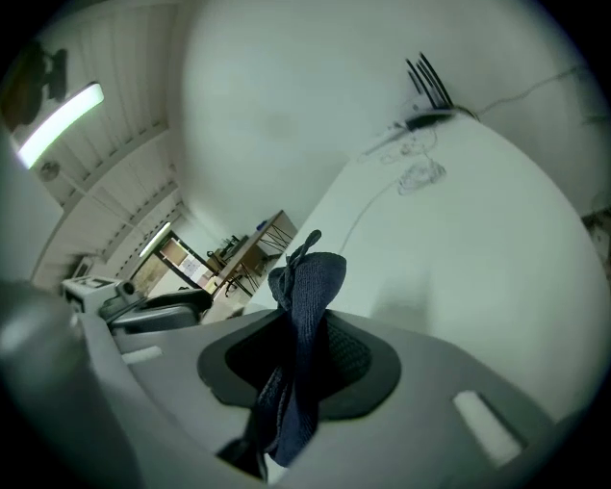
- Tell which is farther away: pixel x=320, y=216 or the dark blue cloth at x=304, y=314.
- Pixel x=320, y=216.
- How far away does pixel x=176, y=197 sit from the point where this was shot?
- 284cm.
- How far off is the dark blue cloth at x=304, y=314 from pixel x=183, y=278?
- 490cm.
- Pixel x=339, y=328 or pixel x=200, y=261, farther from camera?
- Pixel x=200, y=261.
- How far does pixel x=339, y=328 sit from pixel x=200, y=261?
- 473cm.
- Does pixel x=373, y=111 or pixel x=183, y=278 sit farther from the camera?
- Pixel x=183, y=278.
